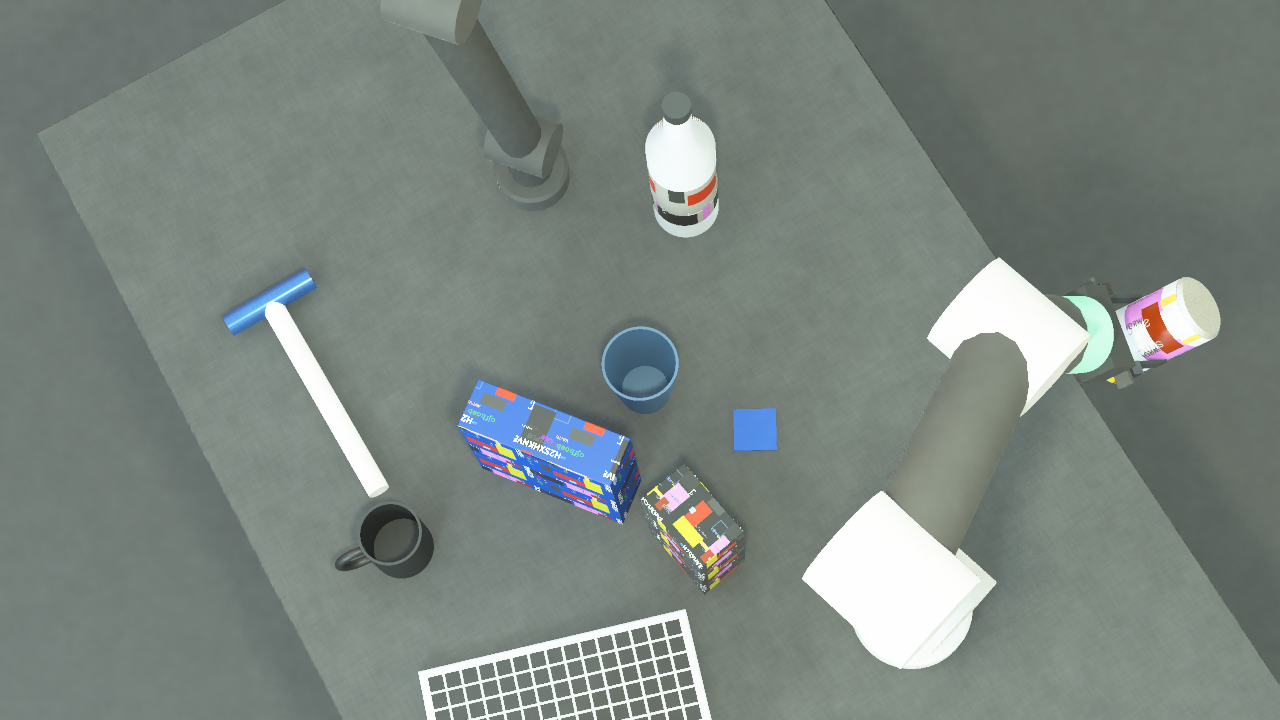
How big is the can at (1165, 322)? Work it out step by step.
Physical span ≈ 9.2 cm
Edges: (1127, 341), (1214, 300)
Span in the image = √((1214 - 1127)² + (341 - 300)²) = 96 px
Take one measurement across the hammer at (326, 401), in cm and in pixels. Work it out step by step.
Physical span ≈ 27.6 cm
Edges: (264, 292), (380, 493)
Span in the image = √((380 - 264)² + (493 - 292)²) = 232 px
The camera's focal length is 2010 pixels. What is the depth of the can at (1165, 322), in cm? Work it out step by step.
Depth = focal length × physical span / span in the image = 2010 × 9.2 / 96 = 192.6 cm
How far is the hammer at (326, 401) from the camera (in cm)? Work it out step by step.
Depth = focal length × physical span / span in the image = 2010 × 27.6 / 232 = 239.1 cm
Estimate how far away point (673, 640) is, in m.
2.188
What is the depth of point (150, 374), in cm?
306.8
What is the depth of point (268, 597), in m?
2.963
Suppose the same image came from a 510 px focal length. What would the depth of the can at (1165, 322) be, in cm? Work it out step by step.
Depth = focal length × physical span / span in the image = 510 × 9.2 / 96 = 48.9 cm
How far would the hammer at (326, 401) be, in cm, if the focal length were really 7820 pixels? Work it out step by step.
Depth = focal length × physical span / span in the image = 7820 × 27.6 / 232 = 930.3 cm
